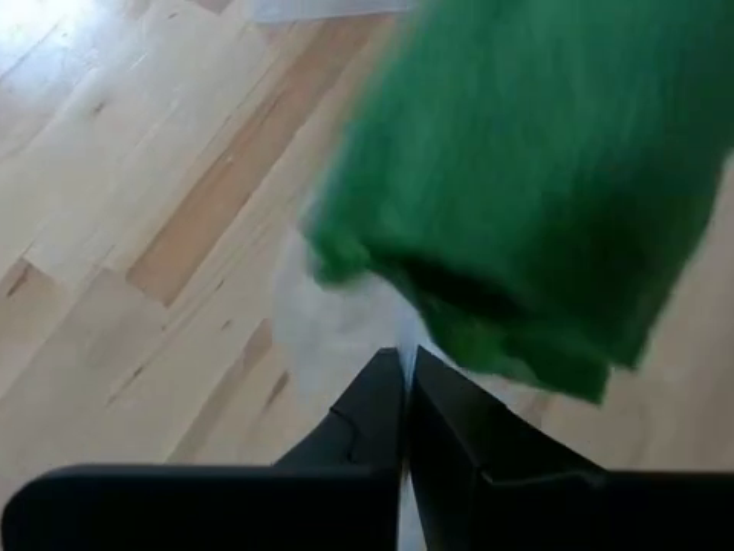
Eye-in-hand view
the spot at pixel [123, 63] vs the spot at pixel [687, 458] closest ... the spot at pixel [687, 458]
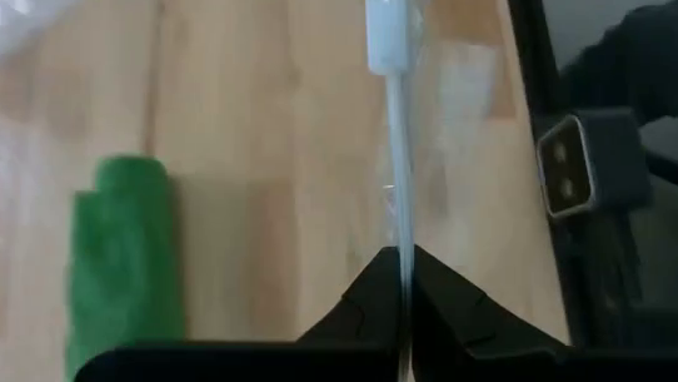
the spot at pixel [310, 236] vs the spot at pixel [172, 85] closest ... the spot at pixel [310, 236]
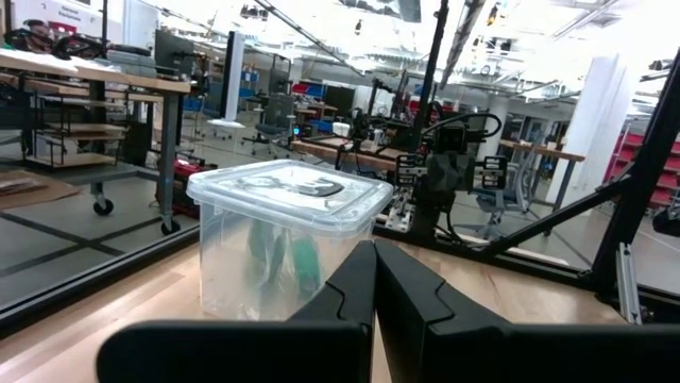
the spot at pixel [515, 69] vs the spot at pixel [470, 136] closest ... the spot at pixel [470, 136]
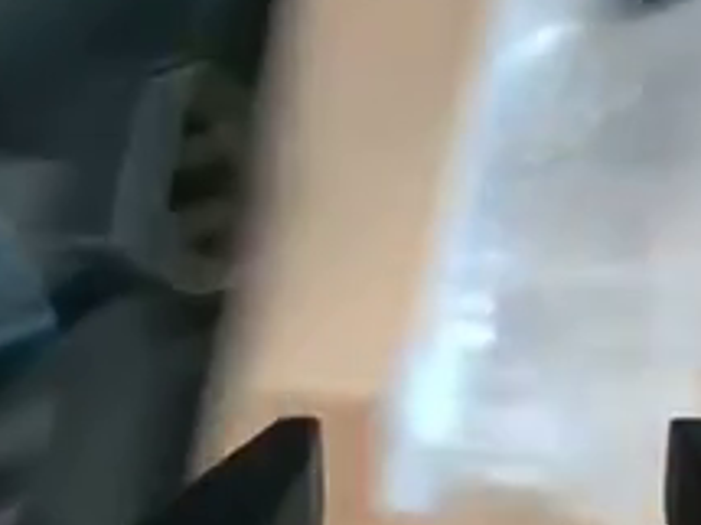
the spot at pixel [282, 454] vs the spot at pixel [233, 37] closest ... the spot at pixel [282, 454]
